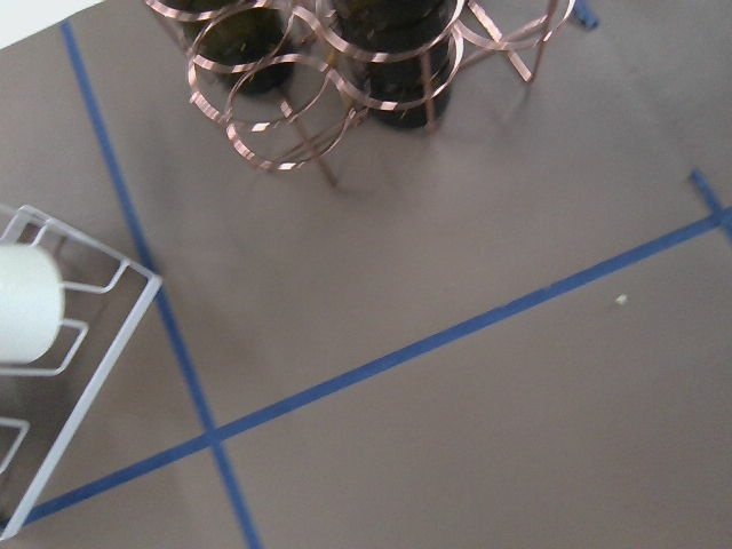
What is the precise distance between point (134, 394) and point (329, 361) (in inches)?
6.00

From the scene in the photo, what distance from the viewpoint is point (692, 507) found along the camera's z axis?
342mm

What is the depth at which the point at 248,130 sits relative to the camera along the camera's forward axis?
434 mm

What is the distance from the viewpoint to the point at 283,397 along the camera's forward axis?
15.32 inches

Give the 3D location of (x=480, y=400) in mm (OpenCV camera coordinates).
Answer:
(80, 86, 371)

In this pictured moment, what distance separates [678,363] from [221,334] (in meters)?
0.325

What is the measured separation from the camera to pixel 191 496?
384 millimetres

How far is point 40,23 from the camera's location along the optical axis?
0.481 m

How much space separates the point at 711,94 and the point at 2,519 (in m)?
0.618

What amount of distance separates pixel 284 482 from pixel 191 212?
21.9 cm

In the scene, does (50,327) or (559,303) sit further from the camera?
(559,303)

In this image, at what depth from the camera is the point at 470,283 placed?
388 millimetres

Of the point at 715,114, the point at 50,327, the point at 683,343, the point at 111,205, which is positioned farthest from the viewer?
the point at 111,205

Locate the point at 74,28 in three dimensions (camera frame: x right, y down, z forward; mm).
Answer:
(-262, -224, 475)

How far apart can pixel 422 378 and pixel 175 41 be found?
1.108 feet

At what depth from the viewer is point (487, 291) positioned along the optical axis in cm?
38.5

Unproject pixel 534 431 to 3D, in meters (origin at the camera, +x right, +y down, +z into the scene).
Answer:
(0.115, 0.105, 0.363)

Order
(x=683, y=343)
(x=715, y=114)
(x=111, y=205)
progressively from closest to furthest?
(x=683, y=343) → (x=715, y=114) → (x=111, y=205)

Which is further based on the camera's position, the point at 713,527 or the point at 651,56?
the point at 651,56

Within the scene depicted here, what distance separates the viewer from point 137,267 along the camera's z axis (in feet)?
1.371

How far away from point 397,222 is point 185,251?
16.8 cm

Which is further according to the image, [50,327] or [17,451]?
[17,451]

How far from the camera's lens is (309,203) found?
415 millimetres
